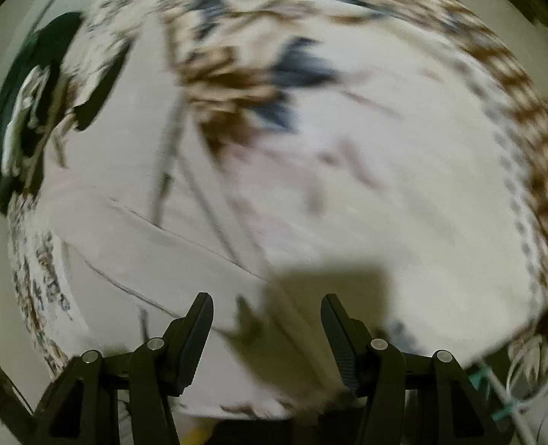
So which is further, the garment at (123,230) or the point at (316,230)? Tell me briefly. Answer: Farther: the garment at (123,230)
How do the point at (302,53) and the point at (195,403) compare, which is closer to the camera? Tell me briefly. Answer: Looks like the point at (302,53).
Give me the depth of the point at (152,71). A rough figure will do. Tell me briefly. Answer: Depth: 19 centimetres.
